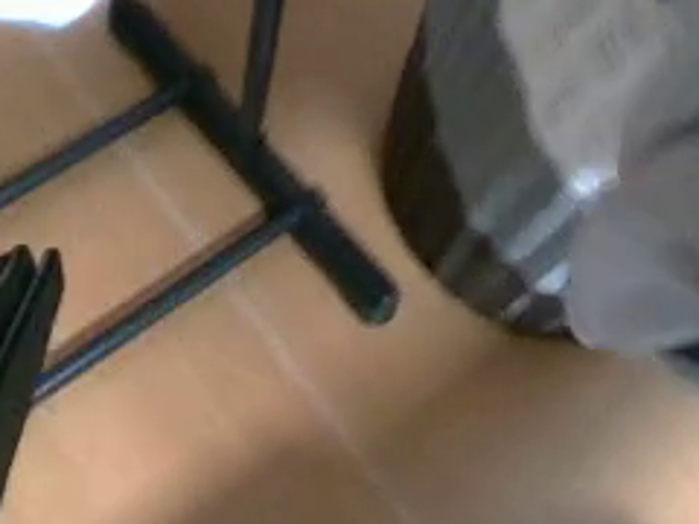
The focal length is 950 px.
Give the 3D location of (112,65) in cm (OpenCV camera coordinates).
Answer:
(-21.9, -18.0, 87.9)

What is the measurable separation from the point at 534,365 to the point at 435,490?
147 mm

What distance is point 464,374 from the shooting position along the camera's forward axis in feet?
2.71

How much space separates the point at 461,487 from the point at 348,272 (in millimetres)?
208

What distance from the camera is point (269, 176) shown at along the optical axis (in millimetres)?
849

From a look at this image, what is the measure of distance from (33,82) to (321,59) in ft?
0.89

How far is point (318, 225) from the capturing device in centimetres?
84.1

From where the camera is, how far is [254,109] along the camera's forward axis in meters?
0.81

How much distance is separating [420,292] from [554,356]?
13.3 cm

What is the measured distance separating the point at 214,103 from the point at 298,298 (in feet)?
0.64

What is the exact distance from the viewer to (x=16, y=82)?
0.85 meters

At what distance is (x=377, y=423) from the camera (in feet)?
2.61

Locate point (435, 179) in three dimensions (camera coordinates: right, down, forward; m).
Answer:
(0.067, -0.064, 0.748)

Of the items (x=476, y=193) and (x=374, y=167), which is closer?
(x=476, y=193)

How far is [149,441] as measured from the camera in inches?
29.49

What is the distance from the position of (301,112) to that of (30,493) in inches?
16.62

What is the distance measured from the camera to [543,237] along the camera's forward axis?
0.64m

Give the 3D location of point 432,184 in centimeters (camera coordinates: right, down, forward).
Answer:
(6.5, -6.0, 75.8)

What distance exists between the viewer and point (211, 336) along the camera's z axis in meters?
0.80
